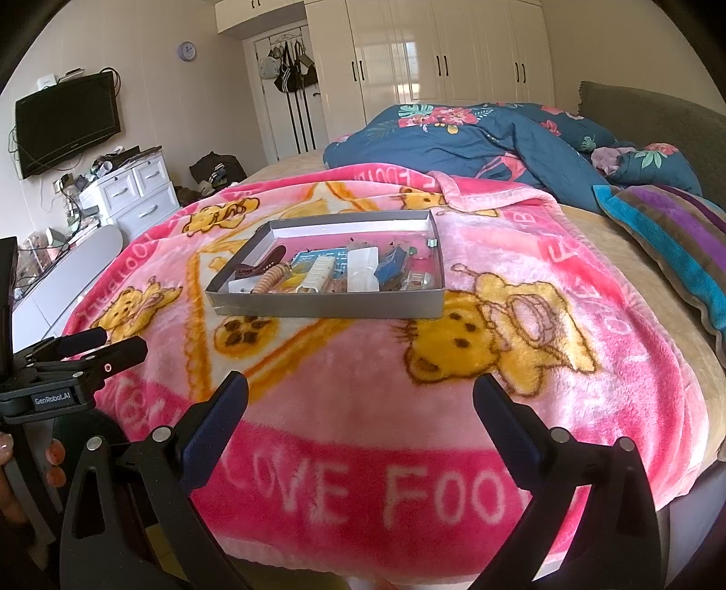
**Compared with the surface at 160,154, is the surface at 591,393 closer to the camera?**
Yep.

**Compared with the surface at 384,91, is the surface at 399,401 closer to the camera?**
Yep.

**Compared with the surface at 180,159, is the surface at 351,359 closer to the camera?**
Yep.

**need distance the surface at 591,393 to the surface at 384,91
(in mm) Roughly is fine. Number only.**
2806

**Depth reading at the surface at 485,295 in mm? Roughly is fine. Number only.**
310

